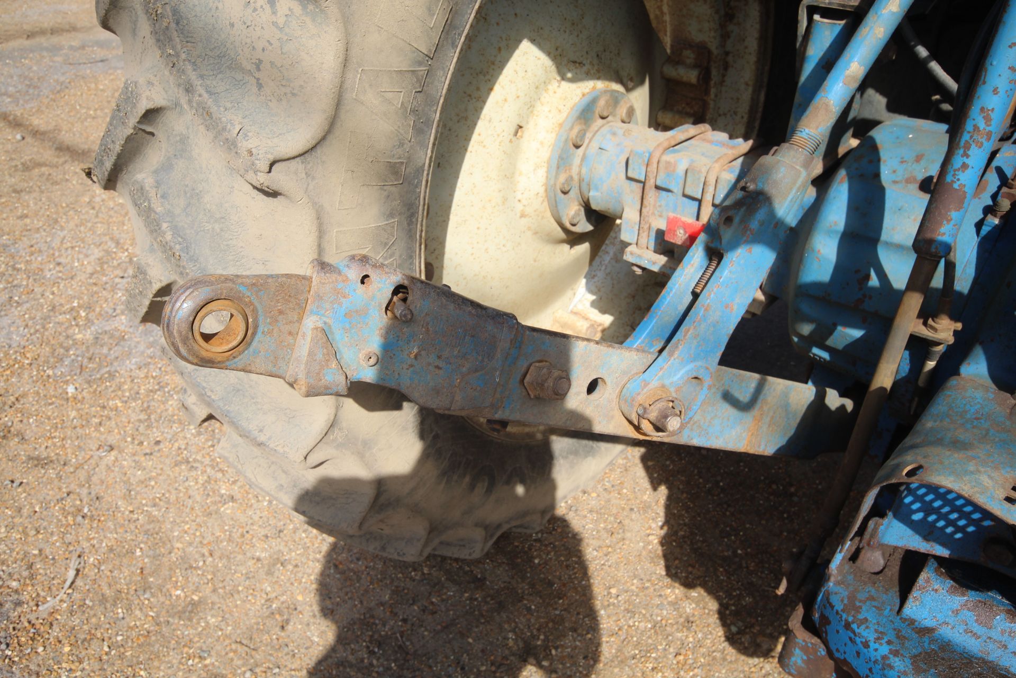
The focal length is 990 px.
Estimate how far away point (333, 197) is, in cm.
105.2
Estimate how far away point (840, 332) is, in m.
1.27
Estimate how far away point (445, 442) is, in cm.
127.4
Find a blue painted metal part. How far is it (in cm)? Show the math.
Position in the image: (472, 357)
Opposite edges: (173, 301), (843, 428)
Size in the image = sqrt((843 - 173)^2 + (428 - 301)^2) = 682 px
Real size: about 68.0 cm
Distance = focal length * real size / size in the image = 990 * 68.0 / 682 = 98.7 cm
